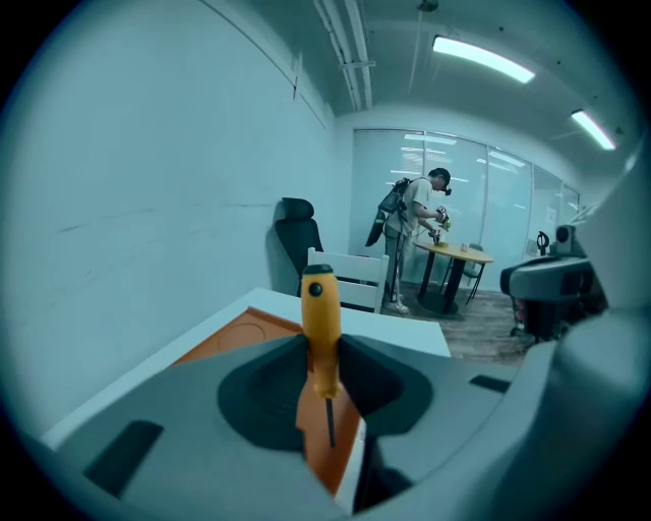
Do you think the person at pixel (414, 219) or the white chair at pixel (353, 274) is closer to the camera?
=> the white chair
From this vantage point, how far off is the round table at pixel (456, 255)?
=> ~119.9cm
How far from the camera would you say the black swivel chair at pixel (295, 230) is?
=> ~108.9cm
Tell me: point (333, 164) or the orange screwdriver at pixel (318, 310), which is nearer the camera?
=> the orange screwdriver at pixel (318, 310)
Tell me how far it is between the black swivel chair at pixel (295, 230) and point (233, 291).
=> ~59.0cm
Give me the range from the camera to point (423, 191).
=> ~119.5cm
